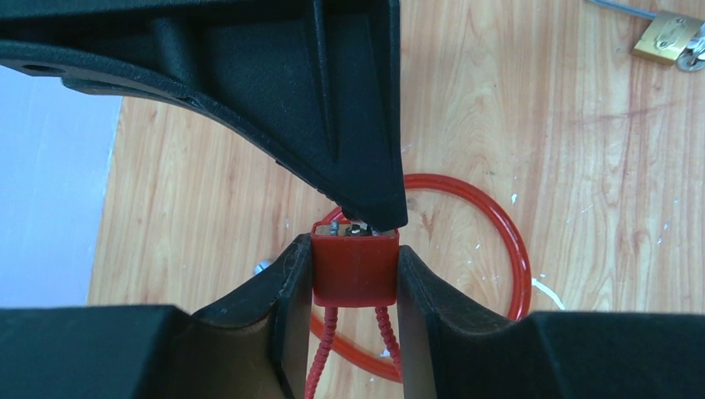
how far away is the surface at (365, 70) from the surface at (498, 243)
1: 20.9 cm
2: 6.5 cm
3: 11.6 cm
1
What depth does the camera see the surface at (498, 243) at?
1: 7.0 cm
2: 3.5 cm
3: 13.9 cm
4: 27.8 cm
4
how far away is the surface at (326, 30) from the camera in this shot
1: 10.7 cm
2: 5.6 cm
1
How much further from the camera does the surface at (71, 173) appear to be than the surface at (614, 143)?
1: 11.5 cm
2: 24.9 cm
2
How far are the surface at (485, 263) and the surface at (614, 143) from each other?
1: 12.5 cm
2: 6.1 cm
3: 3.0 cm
1
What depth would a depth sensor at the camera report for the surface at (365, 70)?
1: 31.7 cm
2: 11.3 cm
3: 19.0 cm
2
